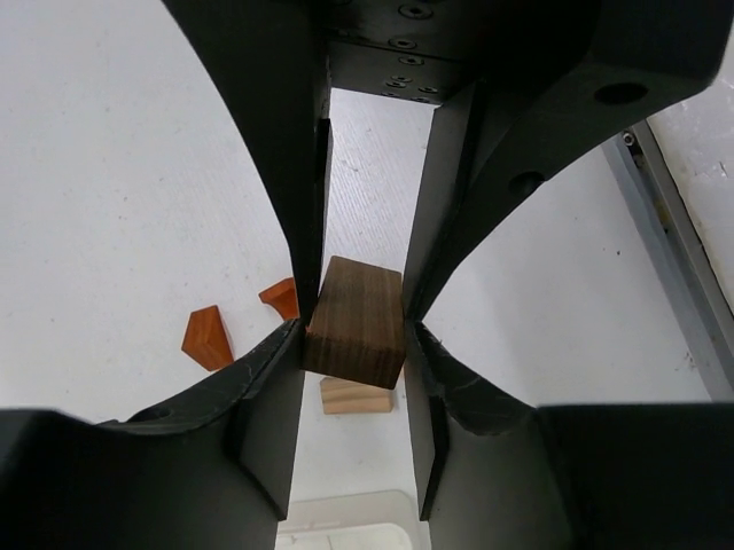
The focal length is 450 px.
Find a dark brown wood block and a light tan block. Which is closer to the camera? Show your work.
Dark brown wood block: pixel (354, 321), depth ≈ 14.4 cm
Light tan block: pixel (354, 395), depth ≈ 37.6 cm
Compare the depths: 14.4 < 37.6
Answer: dark brown wood block
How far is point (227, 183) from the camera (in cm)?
40.0
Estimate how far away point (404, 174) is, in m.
0.363
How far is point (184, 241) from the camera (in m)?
0.415
